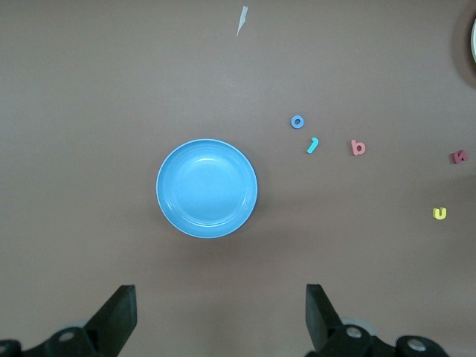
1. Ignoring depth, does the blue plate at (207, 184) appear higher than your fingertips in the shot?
Yes
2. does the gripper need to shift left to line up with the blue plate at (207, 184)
Yes
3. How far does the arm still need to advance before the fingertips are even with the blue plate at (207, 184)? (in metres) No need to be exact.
0.42 metres
